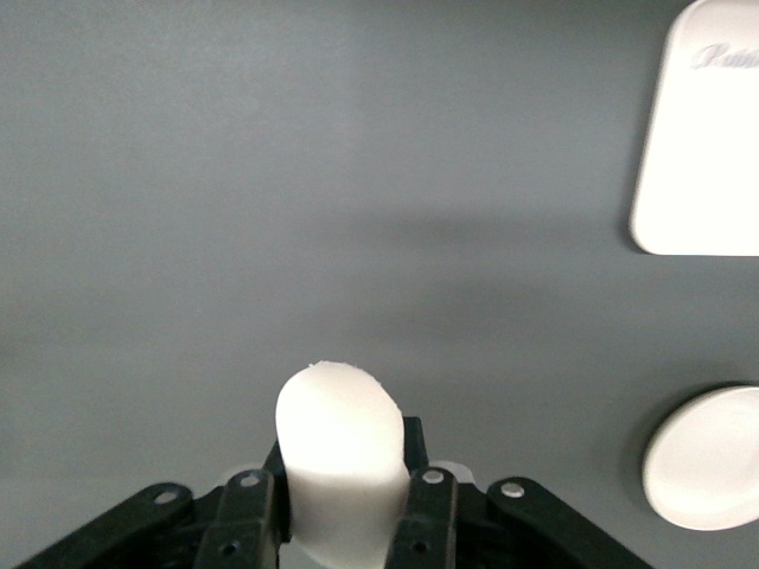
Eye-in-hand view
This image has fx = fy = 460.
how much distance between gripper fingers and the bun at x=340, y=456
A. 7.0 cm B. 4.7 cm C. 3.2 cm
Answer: B
